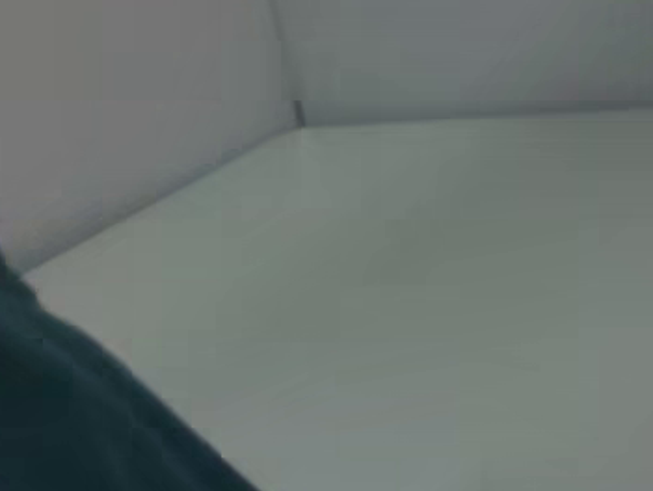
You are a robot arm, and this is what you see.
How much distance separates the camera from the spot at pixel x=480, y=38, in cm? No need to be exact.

105

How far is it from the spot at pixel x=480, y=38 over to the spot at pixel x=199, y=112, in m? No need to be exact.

0.29

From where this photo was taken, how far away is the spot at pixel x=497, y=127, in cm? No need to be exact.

108

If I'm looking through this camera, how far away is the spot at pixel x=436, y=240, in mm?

808

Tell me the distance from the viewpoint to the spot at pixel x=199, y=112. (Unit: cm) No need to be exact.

114

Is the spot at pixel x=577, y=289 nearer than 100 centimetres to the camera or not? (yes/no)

yes

